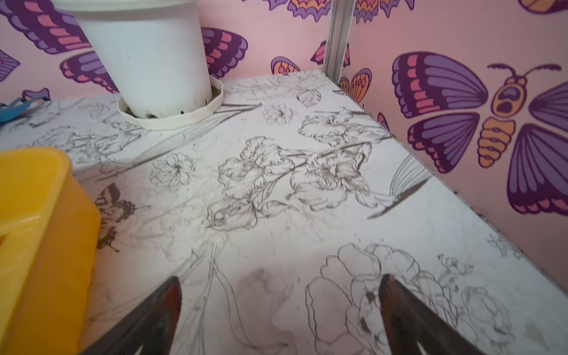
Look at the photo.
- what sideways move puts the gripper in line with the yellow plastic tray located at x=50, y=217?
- Probably 13.7 centimeters to the left.
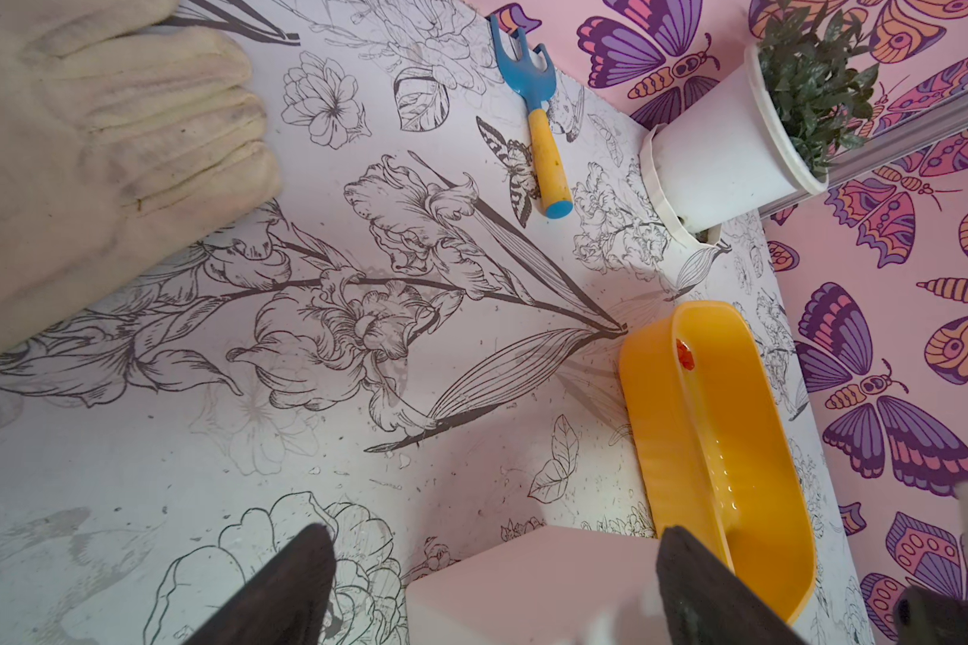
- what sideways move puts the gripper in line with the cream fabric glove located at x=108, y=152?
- Probably 17.4 centimeters to the left.
